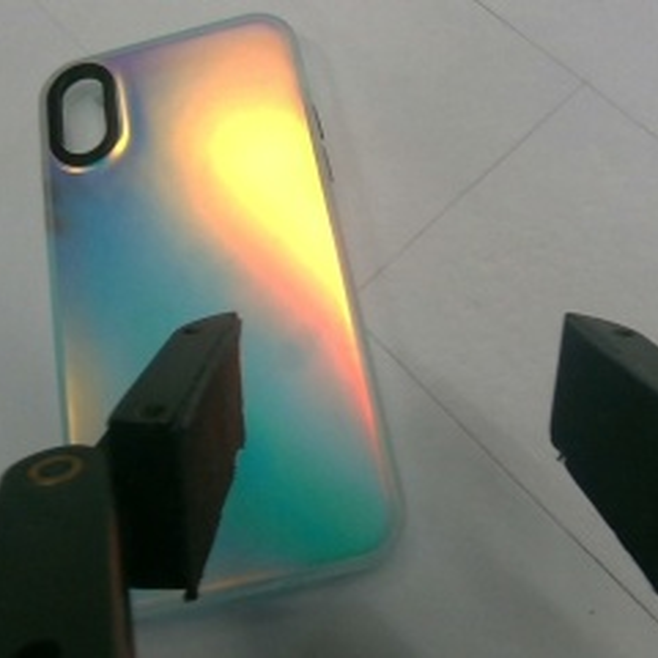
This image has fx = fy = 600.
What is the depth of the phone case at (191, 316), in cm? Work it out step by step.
Actual size ≈ 7.8 cm
Edge pixels: (57, 346), (346, 283)
Size in the image = √((346 - 57)² + (346 - 283)²) = 296 px
Depth = focal length · actual size / size in the image = 600 · 7.8 / 296 = 15.8 cm
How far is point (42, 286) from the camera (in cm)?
16.2
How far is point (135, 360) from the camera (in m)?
0.154
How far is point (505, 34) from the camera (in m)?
0.171
